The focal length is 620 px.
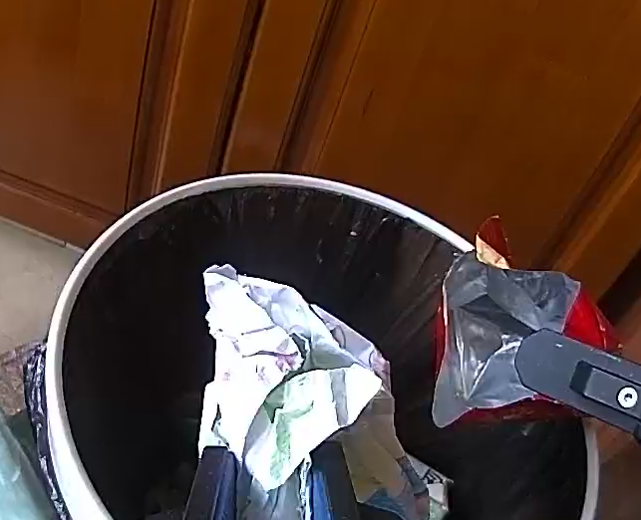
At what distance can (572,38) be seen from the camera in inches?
18.61

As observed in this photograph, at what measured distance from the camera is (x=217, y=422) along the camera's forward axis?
0.379 ft

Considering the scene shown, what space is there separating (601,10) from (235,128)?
36.6 centimetres

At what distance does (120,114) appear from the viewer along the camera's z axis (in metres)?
0.62

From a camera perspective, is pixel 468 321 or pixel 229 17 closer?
pixel 468 321

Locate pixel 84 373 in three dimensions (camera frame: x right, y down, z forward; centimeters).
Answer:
(-7.3, 3.4, 17.8)

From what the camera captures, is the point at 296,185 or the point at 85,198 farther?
the point at 85,198

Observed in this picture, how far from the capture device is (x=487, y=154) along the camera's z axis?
0.57 meters

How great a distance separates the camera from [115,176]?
26.58 inches

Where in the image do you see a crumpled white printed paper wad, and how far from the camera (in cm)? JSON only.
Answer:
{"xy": [285, 378], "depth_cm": 12.0}

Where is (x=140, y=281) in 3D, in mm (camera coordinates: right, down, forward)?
(-66, 7, 220)

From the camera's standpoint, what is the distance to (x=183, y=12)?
0.53m

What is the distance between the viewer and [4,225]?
2.611 ft

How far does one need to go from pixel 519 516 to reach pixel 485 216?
0.43 meters

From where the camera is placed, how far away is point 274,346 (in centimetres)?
12.7

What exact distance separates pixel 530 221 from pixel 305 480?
546mm

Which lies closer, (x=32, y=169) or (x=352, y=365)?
(x=352, y=365)

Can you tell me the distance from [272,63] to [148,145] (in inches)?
6.93
